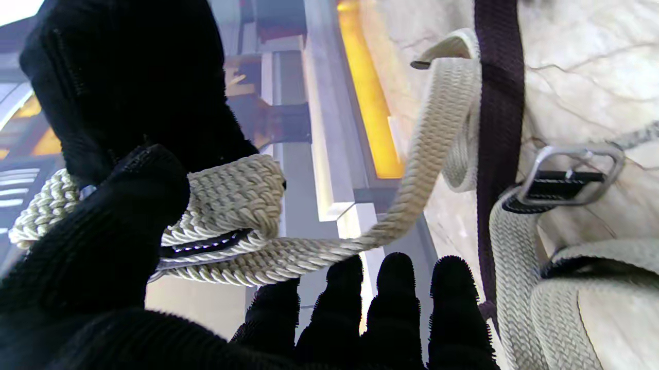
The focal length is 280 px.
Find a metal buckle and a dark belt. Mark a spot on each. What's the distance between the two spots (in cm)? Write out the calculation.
Metal buckle: at (568, 174), depth ≈ 15.8 cm
Dark belt: at (497, 128), depth ≈ 21.5 cm
Offset across the image ≈ 4.0 cm
Depth offset = 21.5 − 15.8 = 5.7 cm
Total distance = √(offset across the image² + depth offset²) = √(4.0² + 5.7²) = 7.0 cm
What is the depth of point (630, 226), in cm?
14.6
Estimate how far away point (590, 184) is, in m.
0.17
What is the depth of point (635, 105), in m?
0.14
